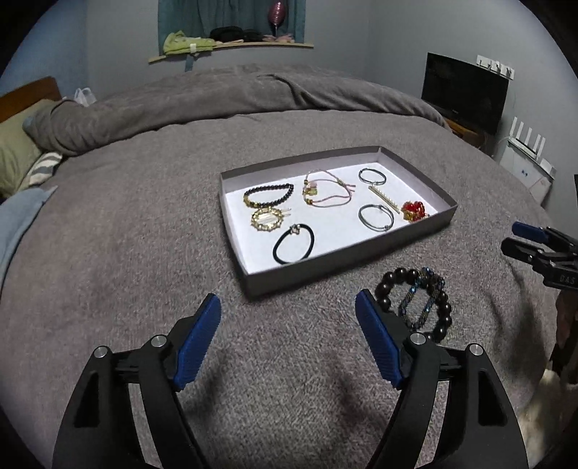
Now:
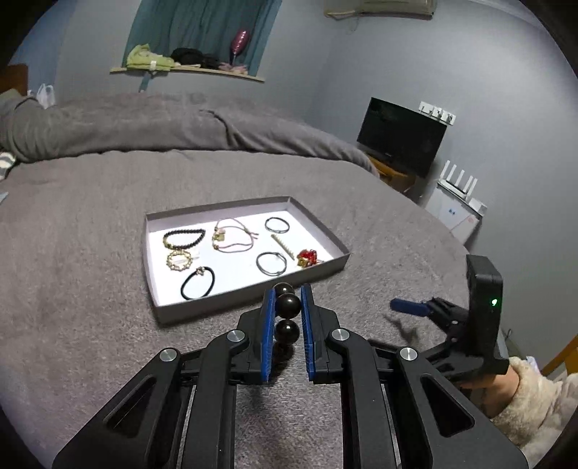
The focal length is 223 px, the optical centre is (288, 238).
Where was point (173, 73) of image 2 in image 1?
[217, 51]
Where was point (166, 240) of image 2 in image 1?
[248, 198]
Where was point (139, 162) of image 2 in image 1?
[202, 130]
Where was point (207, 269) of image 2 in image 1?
[303, 227]
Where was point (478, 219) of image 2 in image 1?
[549, 181]
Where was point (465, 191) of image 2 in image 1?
[535, 151]
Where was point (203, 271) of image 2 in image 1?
[299, 229]
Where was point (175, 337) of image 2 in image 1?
[270, 312]
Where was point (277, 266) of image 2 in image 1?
[384, 220]
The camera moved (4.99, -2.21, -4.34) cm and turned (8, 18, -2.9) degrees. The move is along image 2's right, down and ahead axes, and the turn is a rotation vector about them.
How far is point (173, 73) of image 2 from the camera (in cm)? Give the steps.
In image 1: (217, 51)
Lens distortion: too large to triangulate
Depth ≈ 146.3 cm
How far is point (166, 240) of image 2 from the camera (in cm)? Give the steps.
In image 1: (248, 198)
Lens distortion: too large to triangulate
Depth ≈ 31.8 cm
